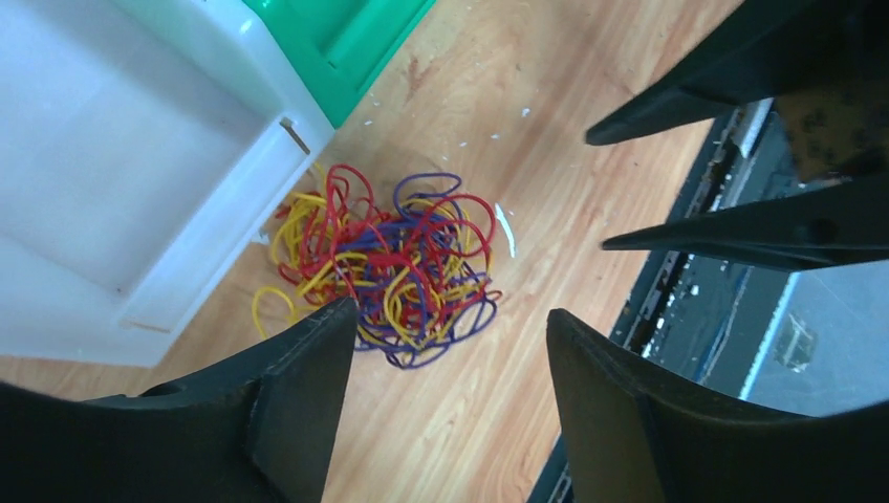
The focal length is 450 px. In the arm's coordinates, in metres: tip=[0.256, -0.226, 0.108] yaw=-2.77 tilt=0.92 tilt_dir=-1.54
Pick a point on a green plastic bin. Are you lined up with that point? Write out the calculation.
Green plastic bin: pixel (341, 37)
Spot straight below the gripper: (404, 294)
Offset right in the picture ≈ -0.029 m
Offset up in the picture ≈ 0.105 m
Picture right, in the arm's axes = (cos(yaw), sin(yaw)) = (cos(-2.77), sin(-2.77)) = (-0.932, -0.363)
Picture up, in the arm's axes = (-sin(yaw), cos(yaw)) = (0.363, -0.932)
Move = offset right * picture right + offset up * picture up = -0.029 * (-0.932, -0.363) + 0.105 * (0.363, -0.932) = (0.065, -0.087) m
Goal = tip + move = (0.256, -0.226) + (0.065, -0.087) = (0.321, -0.313) m
Distance to move = sqrt(0.065^2 + (-0.087)^2) = 0.109 m
Lined up (within 0.02 m)? 0.109 >= 0.02, so no
